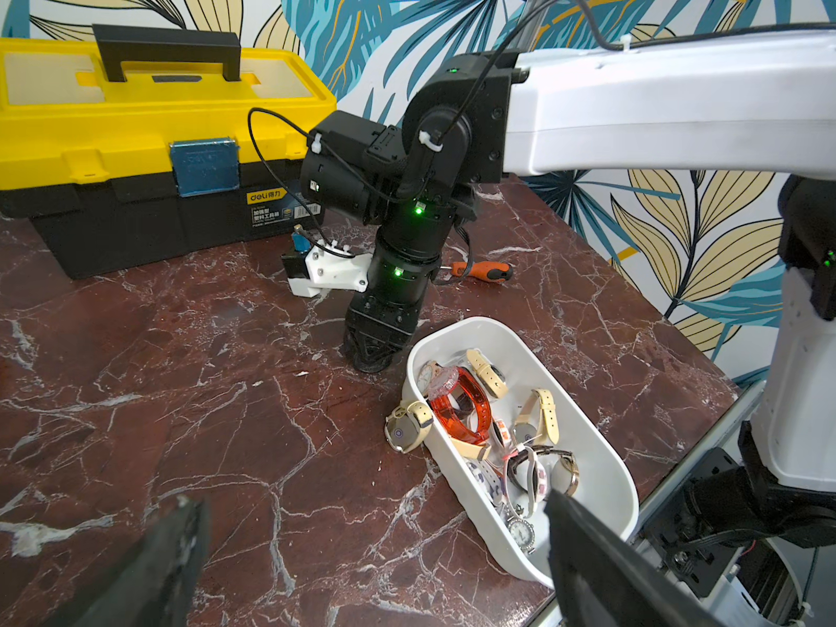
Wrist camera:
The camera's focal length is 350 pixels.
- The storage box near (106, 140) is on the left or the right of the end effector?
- In the photo, the storage box near (106, 140) is found to the left of the gripper.
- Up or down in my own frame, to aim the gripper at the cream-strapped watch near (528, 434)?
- In gripper coordinates, pointing straight at the cream-strapped watch near (528, 434) requires the gripper to move down.
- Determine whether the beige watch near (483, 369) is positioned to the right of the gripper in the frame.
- yes
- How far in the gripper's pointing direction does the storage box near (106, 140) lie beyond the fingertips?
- Along where the gripper points, the separation between its tips and the storage box near (106, 140) is 291 mm.
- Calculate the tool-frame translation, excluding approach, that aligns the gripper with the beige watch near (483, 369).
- In the end effector's frame, pointing the fingers straight at the beige watch near (483, 369) calls for a shift of 122 mm to the right and 147 mm down.
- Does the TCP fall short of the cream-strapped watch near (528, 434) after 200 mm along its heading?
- yes
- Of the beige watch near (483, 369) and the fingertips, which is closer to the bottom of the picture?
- The fingertips are nearer the bottom of the picture than the beige watch near (483, 369).
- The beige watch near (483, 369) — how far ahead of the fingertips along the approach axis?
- To be level with the beige watch near (483, 369), the gripper must still advance 267 mm.
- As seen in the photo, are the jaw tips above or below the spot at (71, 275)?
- In the photo, the jaw tips are below the spot at (71, 275).
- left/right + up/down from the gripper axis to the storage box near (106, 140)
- To line the gripper up with the storage box near (106, 140) in its own frame, it should move 247 mm to the left and 75 mm up.
